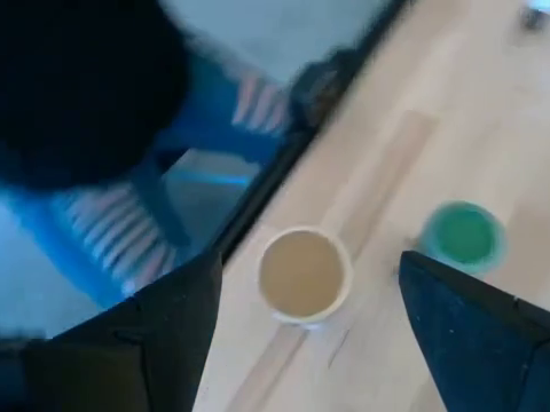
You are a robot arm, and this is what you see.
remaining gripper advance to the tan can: 3.9in
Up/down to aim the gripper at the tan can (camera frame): Down
